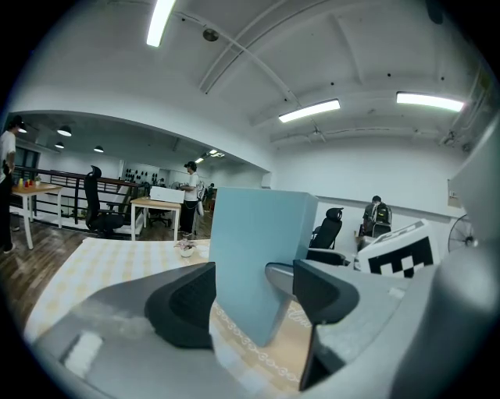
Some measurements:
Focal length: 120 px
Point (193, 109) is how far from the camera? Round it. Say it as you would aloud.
one hundred ninety-eight centimetres
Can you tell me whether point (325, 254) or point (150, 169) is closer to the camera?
point (325, 254)
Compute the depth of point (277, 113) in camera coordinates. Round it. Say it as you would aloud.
two hundred forty centimetres
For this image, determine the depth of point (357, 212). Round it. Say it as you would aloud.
two hundred ten centimetres
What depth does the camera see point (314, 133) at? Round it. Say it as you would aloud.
two hundred twenty-nine centimetres
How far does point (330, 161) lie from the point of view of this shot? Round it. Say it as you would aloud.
two hundred fifty-seven centimetres
